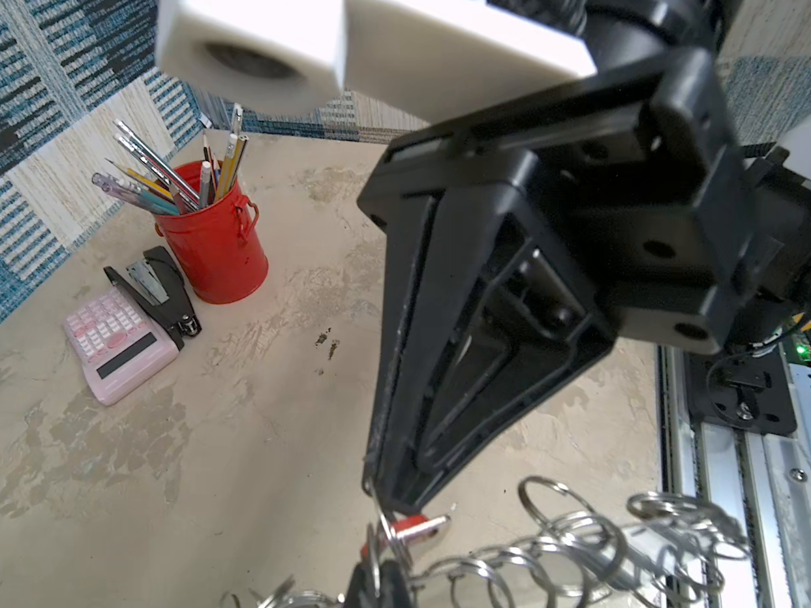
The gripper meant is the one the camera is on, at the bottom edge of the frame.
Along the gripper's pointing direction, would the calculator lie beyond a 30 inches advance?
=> nope
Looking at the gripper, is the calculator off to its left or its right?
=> left
